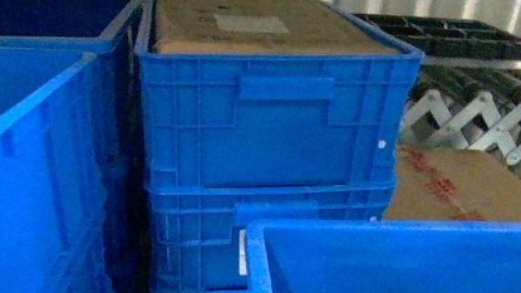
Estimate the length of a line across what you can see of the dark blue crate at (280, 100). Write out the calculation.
Actual size: about 29.6 cm
Edges: (143, 94), (403, 106)
Size in the image = sqrt((403 - 143)^2 + (106 - 94)^2) = 260 px
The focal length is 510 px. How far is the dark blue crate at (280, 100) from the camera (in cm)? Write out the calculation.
Distance = focal length * actual size / size in the image = 510 * 29.6 / 260 = 58.1 cm
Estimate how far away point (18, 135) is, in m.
0.36
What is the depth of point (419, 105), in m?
1.06
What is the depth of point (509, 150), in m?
1.12
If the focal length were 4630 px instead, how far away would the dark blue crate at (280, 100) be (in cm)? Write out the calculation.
Distance = focal length * actual size / size in the image = 4630 * 29.6 / 260 = 527.1 cm
